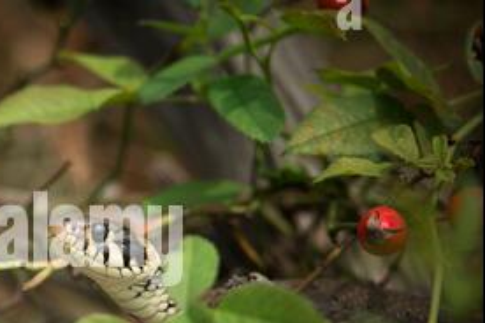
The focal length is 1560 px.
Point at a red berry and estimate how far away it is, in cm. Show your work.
Pixel: (382, 230)
Endpoints: (357, 227), (406, 236)
Span in the image = √((406 - 357)² + (236 - 227)²) = 50 px
Real span ≈ 1.4 cm
Distance = focal length · real span / span in the image = 1560 · 1.4 / 50 = 43.7 cm
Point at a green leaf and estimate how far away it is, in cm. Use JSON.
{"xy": [46, 106], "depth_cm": 52.4}
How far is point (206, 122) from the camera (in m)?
0.61
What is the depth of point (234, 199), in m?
0.55
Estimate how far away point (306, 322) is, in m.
0.38
